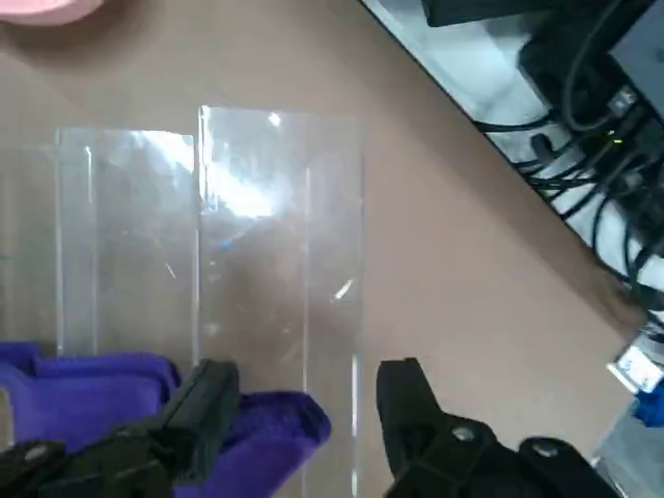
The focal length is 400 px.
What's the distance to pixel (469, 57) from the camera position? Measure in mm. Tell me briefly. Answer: 356 millimeters, roughly.
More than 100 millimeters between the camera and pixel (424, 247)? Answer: Yes
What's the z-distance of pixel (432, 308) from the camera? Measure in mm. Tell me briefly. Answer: That's 362 millimeters.
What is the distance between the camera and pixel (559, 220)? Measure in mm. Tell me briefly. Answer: Estimated at 383 millimeters.
